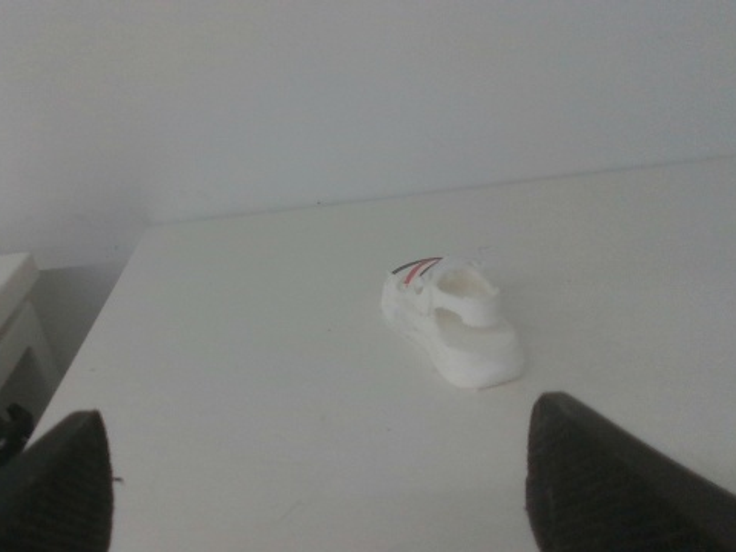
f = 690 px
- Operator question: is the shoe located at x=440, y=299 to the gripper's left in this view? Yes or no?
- no
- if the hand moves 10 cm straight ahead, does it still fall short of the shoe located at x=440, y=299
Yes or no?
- yes
